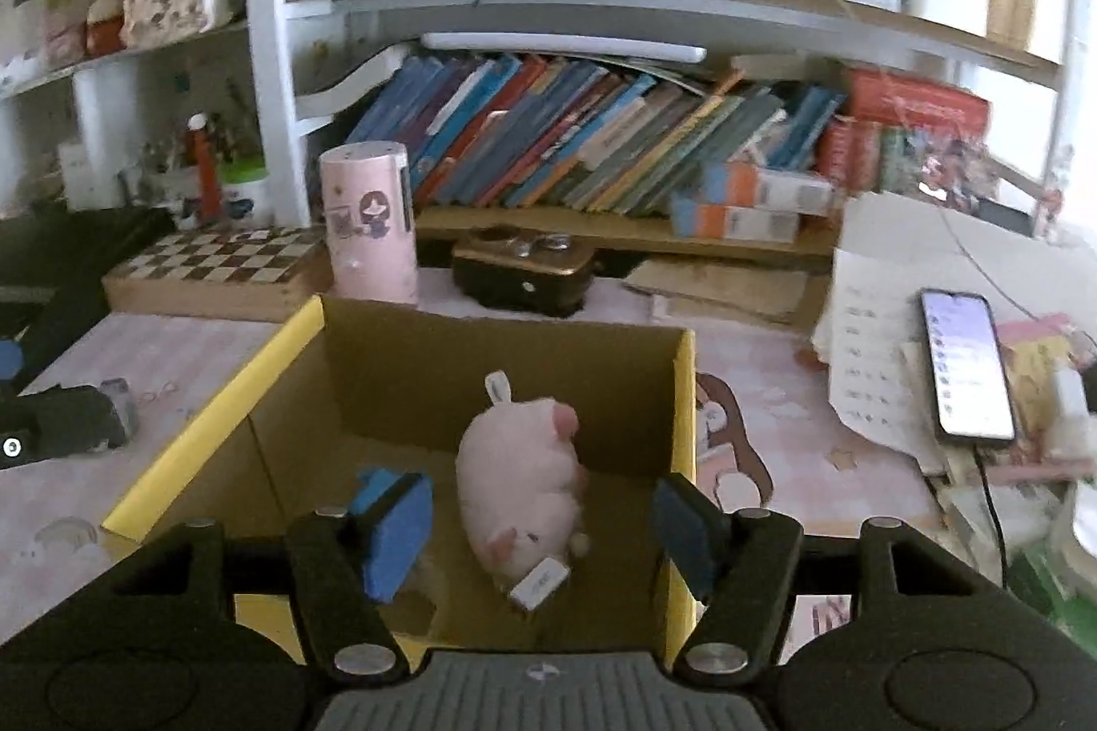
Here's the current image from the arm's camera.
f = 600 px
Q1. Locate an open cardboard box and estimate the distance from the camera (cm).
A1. (x=210, y=408), 26.6 cm

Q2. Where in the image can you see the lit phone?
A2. (x=966, y=367)

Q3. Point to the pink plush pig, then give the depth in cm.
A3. (x=517, y=483), 30.6 cm

